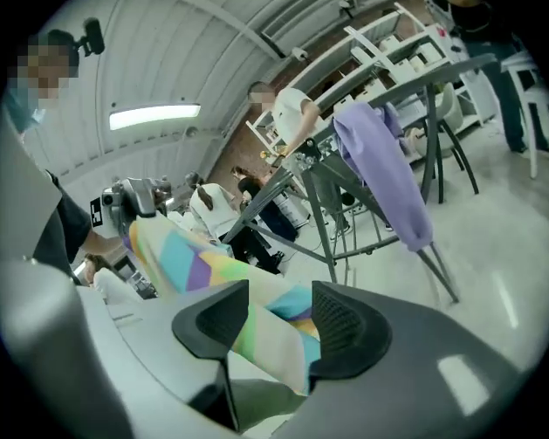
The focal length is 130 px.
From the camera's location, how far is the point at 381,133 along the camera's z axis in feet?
0.54

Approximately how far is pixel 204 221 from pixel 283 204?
1.46 meters

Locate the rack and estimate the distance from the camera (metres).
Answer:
(318, 215), 0.343 metres

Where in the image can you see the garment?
(183,259)

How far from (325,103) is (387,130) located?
6.531ft

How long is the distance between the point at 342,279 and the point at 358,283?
0.14m

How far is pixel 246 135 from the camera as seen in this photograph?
99.48 inches

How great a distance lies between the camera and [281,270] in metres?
1.66

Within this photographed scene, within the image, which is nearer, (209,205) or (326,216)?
(209,205)

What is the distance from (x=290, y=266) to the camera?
5.294 feet

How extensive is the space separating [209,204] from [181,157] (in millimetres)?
2348

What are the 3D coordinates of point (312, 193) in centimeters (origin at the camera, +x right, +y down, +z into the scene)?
(9.3, -6.5, 31.7)

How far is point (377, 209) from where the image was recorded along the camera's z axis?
256mm

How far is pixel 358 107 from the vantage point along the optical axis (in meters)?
0.17

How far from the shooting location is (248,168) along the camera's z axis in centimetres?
293.7

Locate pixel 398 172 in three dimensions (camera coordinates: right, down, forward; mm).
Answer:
(217, -82, 171)

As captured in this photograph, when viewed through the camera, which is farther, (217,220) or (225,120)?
(225,120)

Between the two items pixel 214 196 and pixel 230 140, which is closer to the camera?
pixel 214 196

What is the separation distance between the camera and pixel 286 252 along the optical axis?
2.02m
